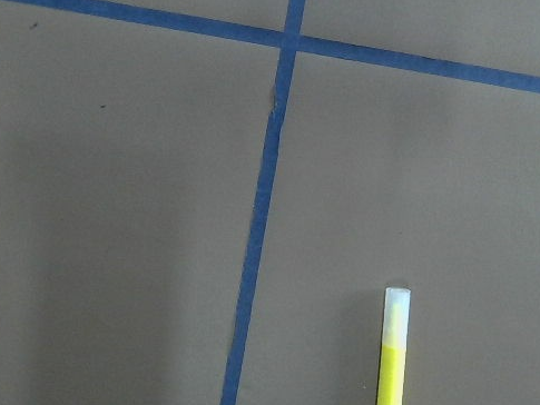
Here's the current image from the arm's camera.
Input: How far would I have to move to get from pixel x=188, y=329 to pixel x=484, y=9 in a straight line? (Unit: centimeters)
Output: 27.9 centimeters
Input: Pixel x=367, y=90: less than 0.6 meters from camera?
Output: yep
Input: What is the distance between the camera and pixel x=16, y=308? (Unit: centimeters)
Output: 33.3 centimeters
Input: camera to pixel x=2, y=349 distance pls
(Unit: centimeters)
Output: 33.5 centimeters
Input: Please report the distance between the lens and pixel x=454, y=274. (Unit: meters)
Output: 0.336 meters
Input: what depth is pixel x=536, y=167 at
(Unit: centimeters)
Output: 33.2 centimeters
